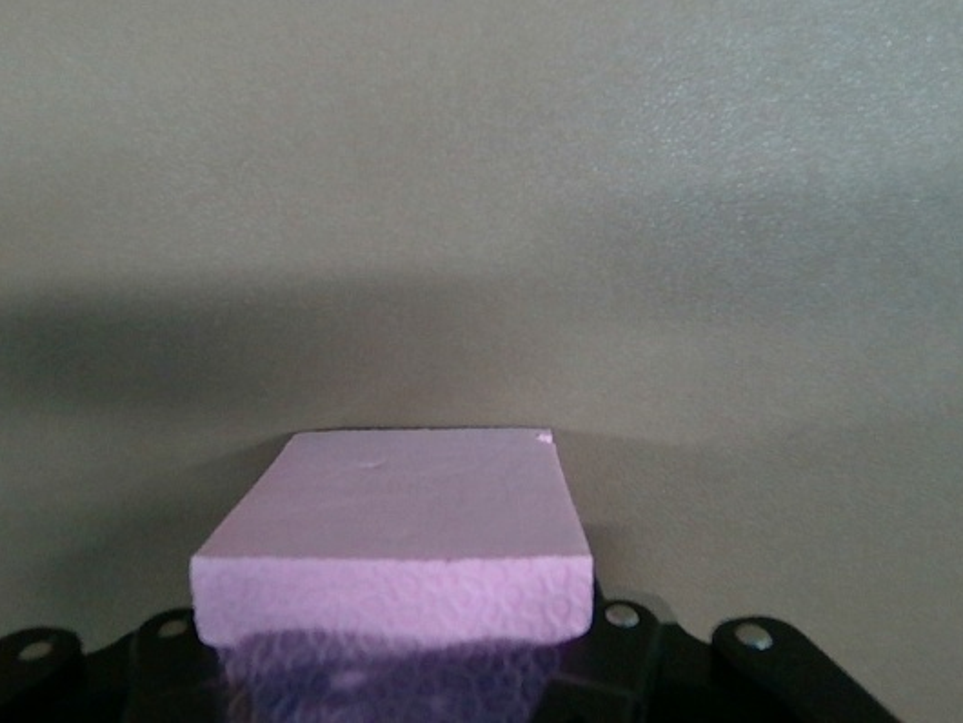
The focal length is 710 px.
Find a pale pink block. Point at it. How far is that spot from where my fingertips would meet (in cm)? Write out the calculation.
Where the fingertips would meet: at (419, 546), depth ≈ 16.4 cm
Pale pink block: at (418, 536), depth ≈ 11.1 cm
Ahead = object depth − fingertip depth = 11.1 − 16.4 = -5.3 cm
Right of the fingertips ≈ 0.3 cm
Down from the fingertips ≈ -2.1 cm
Straight-line distance = √(ahead² + right² + down²) = √((-5.3)² + 0.3² + (-2.1)²) = 5.7 cm
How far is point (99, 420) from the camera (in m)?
0.171
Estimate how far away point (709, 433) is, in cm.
16.3
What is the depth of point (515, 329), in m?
0.163
